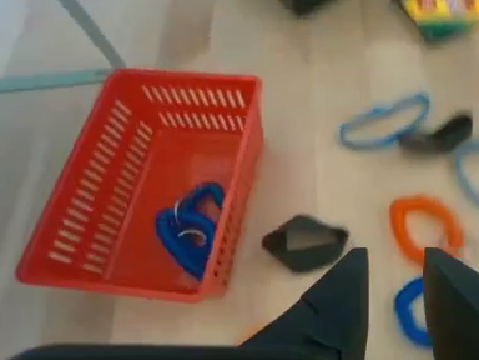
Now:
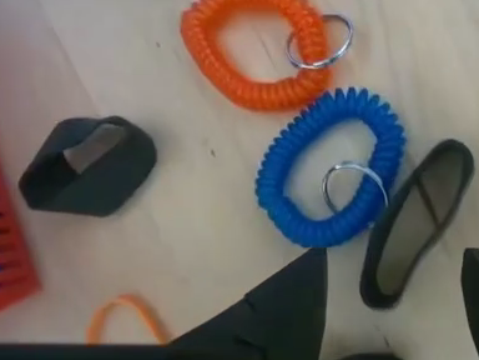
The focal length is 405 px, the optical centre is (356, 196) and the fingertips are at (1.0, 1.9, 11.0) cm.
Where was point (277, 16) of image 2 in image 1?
[440, 221]
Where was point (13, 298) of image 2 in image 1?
[217, 287]
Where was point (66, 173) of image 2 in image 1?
[284, 244]
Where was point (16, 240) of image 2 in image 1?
[228, 251]
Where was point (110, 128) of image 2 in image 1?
[321, 233]
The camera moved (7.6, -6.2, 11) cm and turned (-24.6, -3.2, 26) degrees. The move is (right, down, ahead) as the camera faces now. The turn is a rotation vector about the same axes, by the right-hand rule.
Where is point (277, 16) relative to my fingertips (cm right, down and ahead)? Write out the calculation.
Same point in image 1: (440, 221)
Lens distortion: small
Corrected for the turn = (440, 221) rotated by (24.6, 3.2, -26) degrees = (433, -6)
Disparity in x = 433 - 277 = 156 px
Pixels from centre = 433 - 356 = 77 px
Depth = (focal length × move right - pixels from centre × move ahead) / disparity = (405 × 7.6 - 77 × 11) / 156 = (3078 - 847) / 156 = 2231 / 156 = 14.3 cm
Right of the camera = (x - centre x) × depth / focal length = (277 - 356) × 14.3 / 405 = -2.8 cm
Down from the camera = (y - centre y) × depth / focal length = (16 - 196) × 14.3 / 405 = -6.4 cm
From the fingertips = (right, down, depth) - fingertips = (-2.8, -6.4, 14.3) - (1.0, 1.9, 11.0) = (-3.8, -8.3, 3.3) cm
Is that point where the fingertips would close? no
